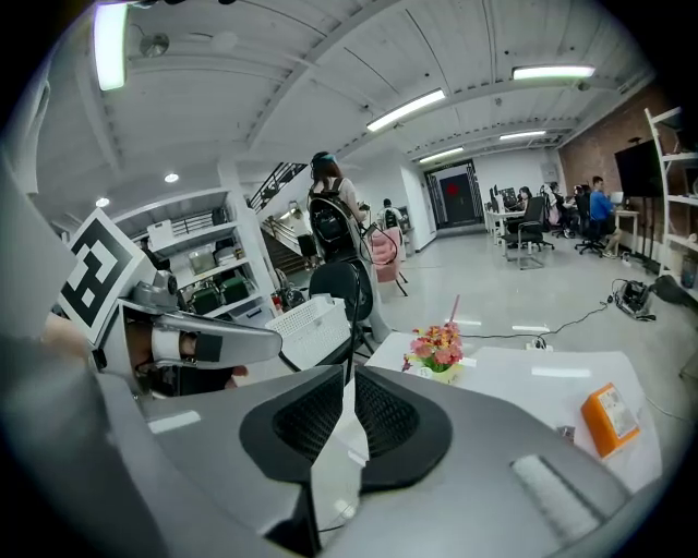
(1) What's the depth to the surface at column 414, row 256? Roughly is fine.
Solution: 383 cm.
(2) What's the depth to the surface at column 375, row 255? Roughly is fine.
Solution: 242 cm.
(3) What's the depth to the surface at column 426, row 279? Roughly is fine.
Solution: 234 cm.
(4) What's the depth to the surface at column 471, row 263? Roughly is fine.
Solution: 240 cm.
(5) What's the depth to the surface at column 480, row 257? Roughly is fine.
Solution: 250 cm.
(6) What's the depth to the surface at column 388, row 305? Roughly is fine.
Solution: 192 cm.
